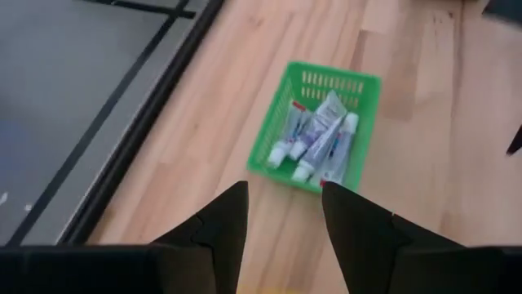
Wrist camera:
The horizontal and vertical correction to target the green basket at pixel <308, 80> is five centimetres right and two centimetres up.
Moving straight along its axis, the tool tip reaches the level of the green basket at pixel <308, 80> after twenty-six centimetres.
